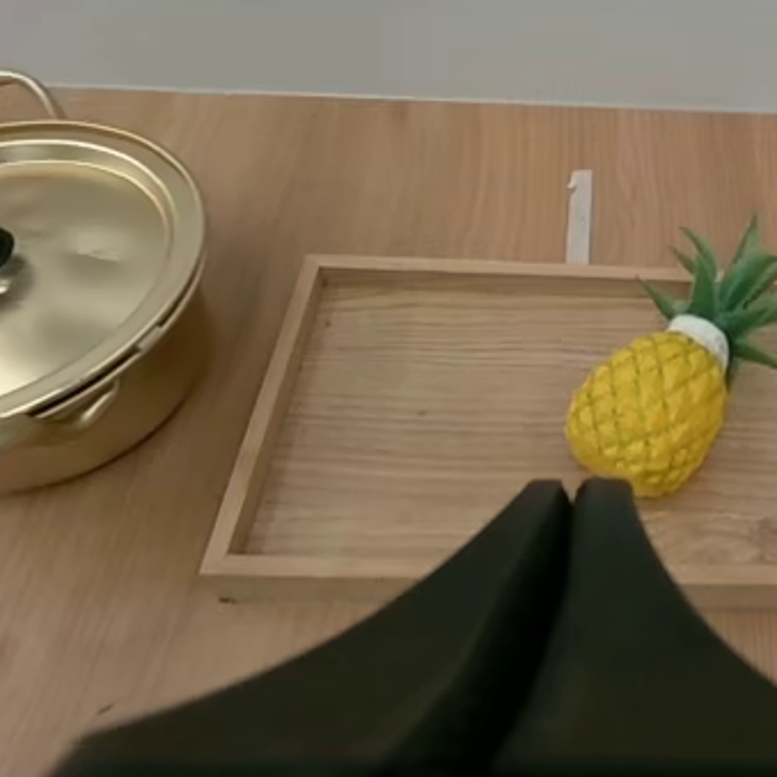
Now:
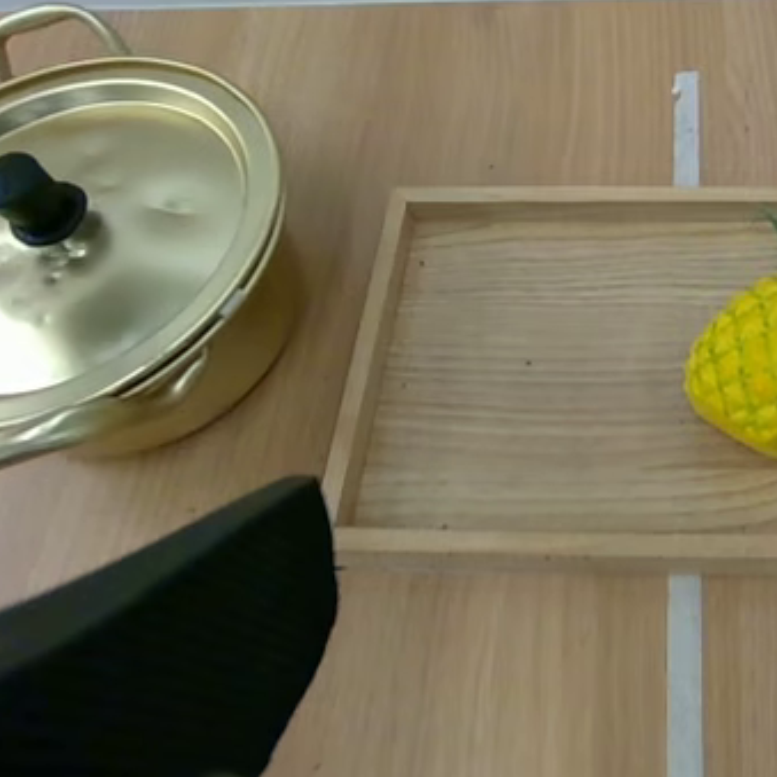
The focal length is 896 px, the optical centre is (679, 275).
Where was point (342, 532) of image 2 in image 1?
[234, 559]
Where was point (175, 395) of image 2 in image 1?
[84, 422]
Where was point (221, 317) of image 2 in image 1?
[137, 350]
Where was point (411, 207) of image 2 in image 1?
[322, 272]
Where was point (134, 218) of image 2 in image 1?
[58, 262]
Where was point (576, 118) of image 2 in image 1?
[480, 204]
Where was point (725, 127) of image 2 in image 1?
[613, 218]
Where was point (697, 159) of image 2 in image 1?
[588, 244]
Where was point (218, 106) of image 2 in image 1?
[149, 168]
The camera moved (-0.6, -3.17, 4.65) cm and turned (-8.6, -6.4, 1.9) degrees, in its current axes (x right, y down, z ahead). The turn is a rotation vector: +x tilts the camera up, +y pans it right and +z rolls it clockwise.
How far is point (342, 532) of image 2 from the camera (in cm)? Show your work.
Match in image 1: (234, 559)
Lens distortion: small
Without the rotation = (234, 559) rotated by (8.6, 6.4, -1.9) degrees = (372, 419)
Disparity in y = 419 - 532 = -113 px
Pixels from centre = 419 - 275 = 144 px
Depth = (focal length · move down - pixels from centre · move ahead) / disparity = (896 · (-3.17) - 144 · 4.65) / (-113) = (-2840.32 - 669.6) / (-113) = -3509.92 / (-113) = 31.1 cm
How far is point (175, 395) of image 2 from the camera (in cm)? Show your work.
Match in image 1: (84, 422)
Lens distortion: small
Without the rotation = (84, 422) rotated by (8.6, 6.4, -1.9) degrees = (228, 298)
Disparity in y = 298 - 395 = -97 px
Pixels from centre = 298 - 275 = 23 px
Depth = (focal length · move down - pixels from centre · move ahead) / disparity = (896 · (-3.17) - 23 · 4.65) / (-97) = (-2840.32 - 106.95) / (-97) = -2947.27 / (-97) = 30.4 cm
